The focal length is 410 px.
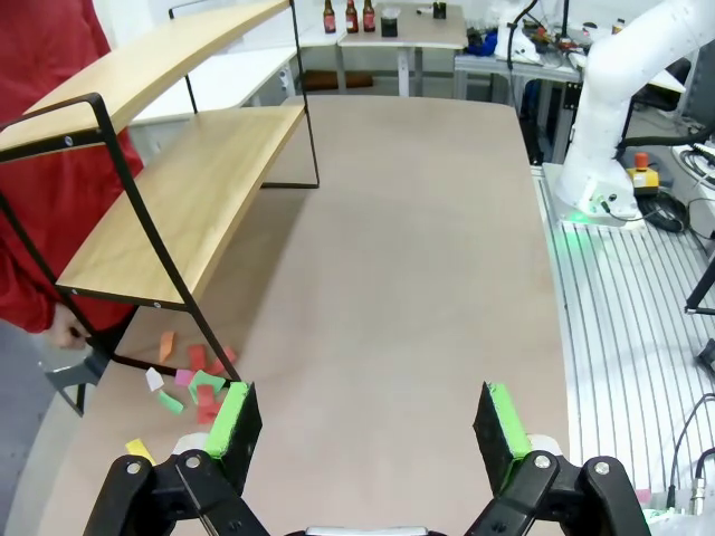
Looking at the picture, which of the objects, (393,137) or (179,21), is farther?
(393,137)

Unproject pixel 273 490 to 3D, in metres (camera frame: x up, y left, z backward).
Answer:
(-0.223, 0.093, -0.373)

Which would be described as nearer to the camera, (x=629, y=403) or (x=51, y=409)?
(x=629, y=403)

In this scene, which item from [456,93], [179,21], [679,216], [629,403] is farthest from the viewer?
[456,93]

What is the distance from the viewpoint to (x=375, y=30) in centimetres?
181.3

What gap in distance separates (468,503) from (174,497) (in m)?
0.350

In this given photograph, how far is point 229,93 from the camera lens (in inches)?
43.42

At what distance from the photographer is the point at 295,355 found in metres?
0.486

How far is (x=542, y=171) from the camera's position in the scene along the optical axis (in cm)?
96.3

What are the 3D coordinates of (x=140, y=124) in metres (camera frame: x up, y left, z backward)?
(0.481, 0.710, -1.097)

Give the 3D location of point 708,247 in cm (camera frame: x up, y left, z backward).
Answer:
(6.9, -85.8, -74.0)

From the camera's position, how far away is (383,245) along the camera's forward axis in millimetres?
607

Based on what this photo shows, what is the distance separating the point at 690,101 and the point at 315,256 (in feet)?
8.222

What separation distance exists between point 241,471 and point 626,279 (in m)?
0.826

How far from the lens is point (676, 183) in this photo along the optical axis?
1018 mm

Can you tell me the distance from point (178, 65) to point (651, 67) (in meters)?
0.739

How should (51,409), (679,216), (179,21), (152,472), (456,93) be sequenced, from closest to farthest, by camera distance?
(152,472), (179,21), (679,216), (51,409), (456,93)

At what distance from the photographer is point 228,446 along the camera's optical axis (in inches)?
4.24

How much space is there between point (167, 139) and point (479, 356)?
1156 millimetres

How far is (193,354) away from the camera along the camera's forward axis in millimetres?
490

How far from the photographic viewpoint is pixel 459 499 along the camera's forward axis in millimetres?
356

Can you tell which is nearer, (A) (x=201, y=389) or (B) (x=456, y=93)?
(A) (x=201, y=389)

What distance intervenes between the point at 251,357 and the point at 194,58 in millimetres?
348
